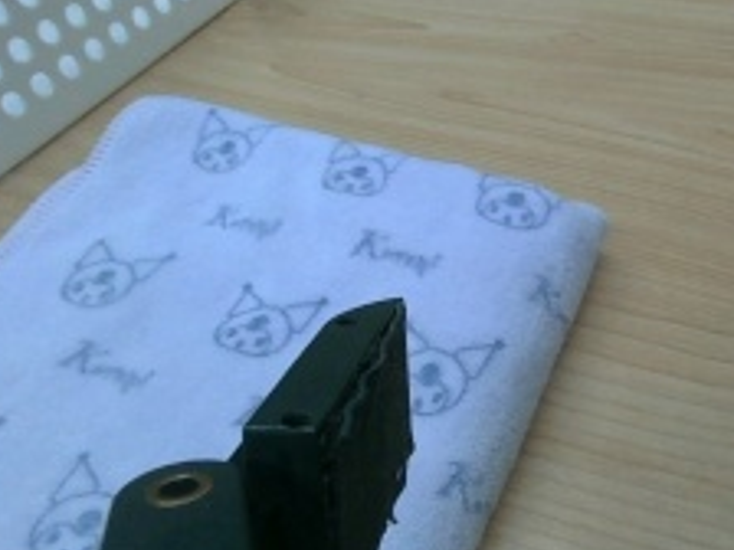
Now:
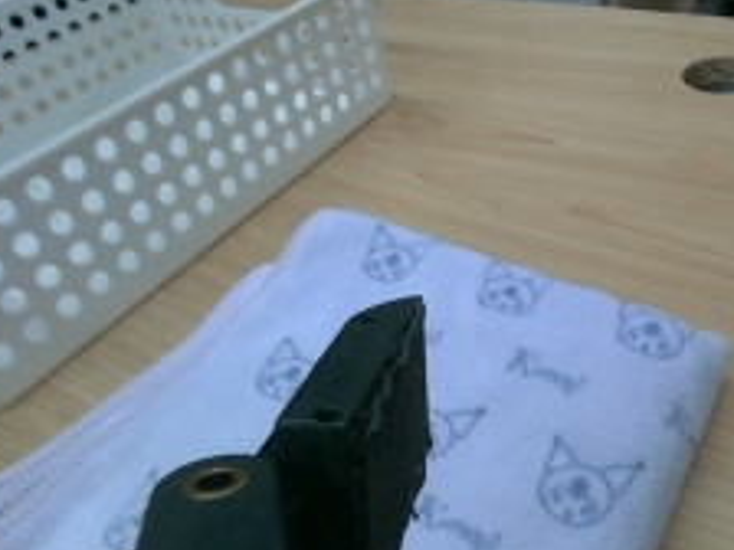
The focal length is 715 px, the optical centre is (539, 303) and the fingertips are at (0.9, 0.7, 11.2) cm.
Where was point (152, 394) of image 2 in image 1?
out of view
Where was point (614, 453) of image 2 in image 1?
[469, 333]
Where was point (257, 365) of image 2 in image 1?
[61, 271]
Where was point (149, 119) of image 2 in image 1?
out of view
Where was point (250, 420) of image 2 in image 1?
[51, 331]
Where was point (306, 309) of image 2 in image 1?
[124, 207]
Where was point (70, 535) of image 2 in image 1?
out of view
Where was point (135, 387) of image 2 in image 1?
out of view
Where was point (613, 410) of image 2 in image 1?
[470, 287]
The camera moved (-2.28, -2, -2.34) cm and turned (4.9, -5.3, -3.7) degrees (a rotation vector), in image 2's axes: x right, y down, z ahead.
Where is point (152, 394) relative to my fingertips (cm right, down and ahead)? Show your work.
Same point in image 1: out of view, so can't triangulate
Depth by eye: about 23.6 cm
Right of the camera = (x - centre x) * depth / focal length = (152 - 539) * 23.6 / 715 = -12.8 cm
Down from the camera = (y - centre y) * depth / focal length = (394 - 303) * 23.6 / 715 = 3.0 cm
From the fingertips = (right, down, depth) - fingertips = (-12.8, 3.0, 23.6) - (0.9, 0.7, 11.2) = (-13.7, 2.3, 12.4) cm
Between the fingers? no
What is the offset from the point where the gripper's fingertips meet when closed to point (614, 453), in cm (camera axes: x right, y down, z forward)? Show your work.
Same point in image 1: (469, 333)
Lens distortion: small
Corrected for the turn = (469, 333) rotated by (-4.9, 5.3, 3.7) degrees = (531, 392)
Shift in x = 531 - 614 = -83 px
Pixels from centre = 531 - 539 = -8 px
Depth = (focal length * move right - pixels from centre * move ahead) / shift = (715 * (-2.28) - (-8) * (-2.34)) / (-83) = (-1630.2 - 18.72) / (-83) = -1648.92 / (-83) = 19.9 cm
Right of the camera = (x - centre x) * depth / focal length = (614 - 539) * 19.9 / 715 = 2.1 cm
Down from the camera = (y - centre y) * depth / focal length = (453 - 303) * 19.9 / 715 = 4.2 cm
From the fingertips = (right, down, depth) - fingertips = (2.1, 4.2, 19.9) - (0.9, 0.7, 11.2) = (1.2, 3.5, 8.7) cm
Between the fingers? no
